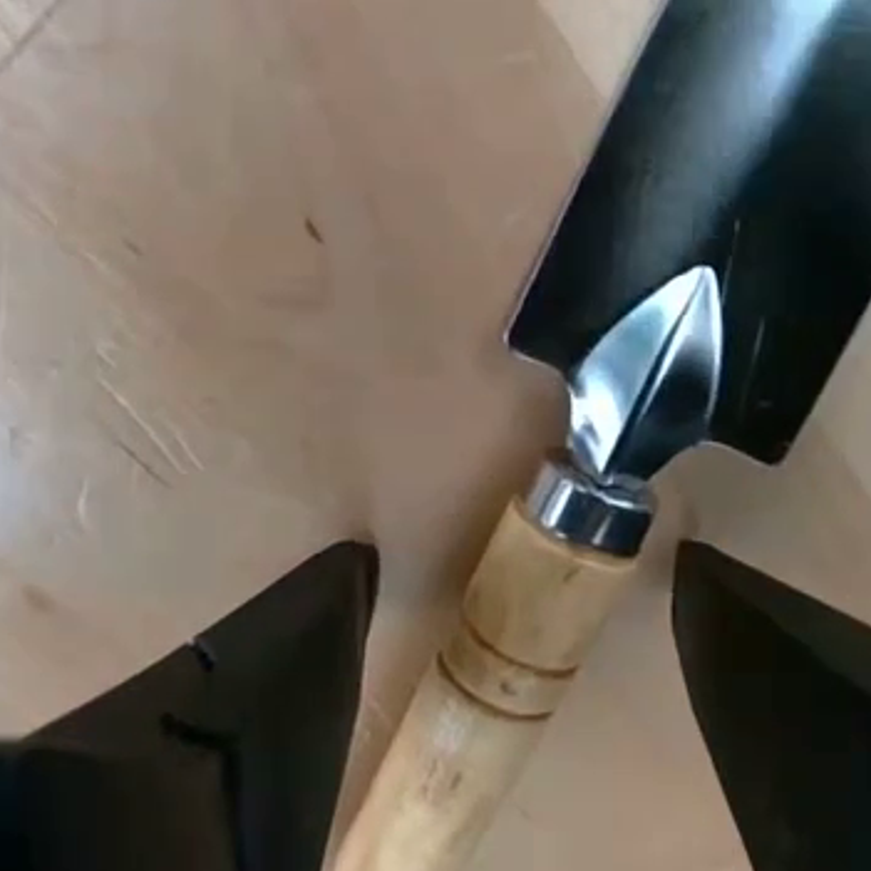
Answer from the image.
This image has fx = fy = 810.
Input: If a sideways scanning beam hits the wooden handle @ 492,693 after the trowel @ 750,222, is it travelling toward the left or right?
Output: Left.
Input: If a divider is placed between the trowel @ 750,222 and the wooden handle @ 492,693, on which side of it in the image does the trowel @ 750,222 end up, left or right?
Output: Right.
